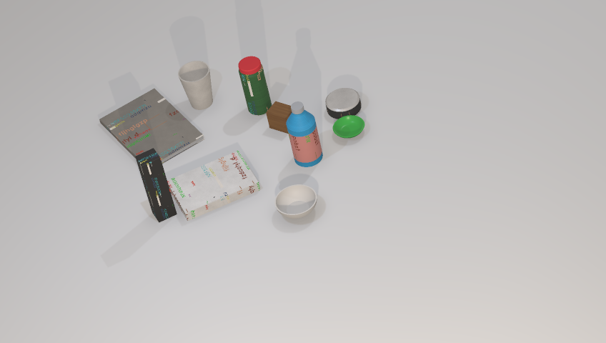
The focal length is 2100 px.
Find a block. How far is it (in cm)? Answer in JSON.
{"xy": [279, 116], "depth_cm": 507.1}
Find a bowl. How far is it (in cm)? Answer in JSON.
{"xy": [296, 201], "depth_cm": 491.9}
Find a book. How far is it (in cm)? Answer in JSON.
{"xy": [213, 185], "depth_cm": 497.3}
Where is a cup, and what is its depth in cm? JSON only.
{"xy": [196, 83], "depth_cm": 514.1}
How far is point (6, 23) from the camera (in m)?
5.597
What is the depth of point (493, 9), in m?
5.304
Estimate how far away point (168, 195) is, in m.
4.911
